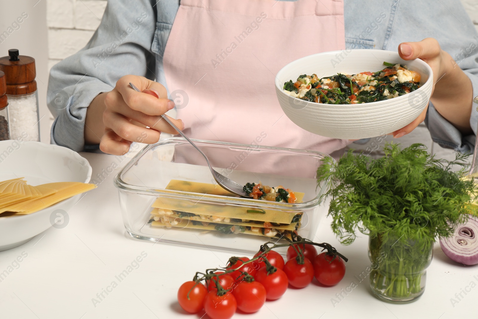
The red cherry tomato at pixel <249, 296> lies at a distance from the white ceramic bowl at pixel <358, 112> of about 20.0 centimetres.
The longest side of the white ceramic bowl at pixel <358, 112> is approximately 15.1 centimetres.
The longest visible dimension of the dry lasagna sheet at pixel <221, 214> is 15.7 centimetres.
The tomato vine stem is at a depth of 57.5 centimetres.
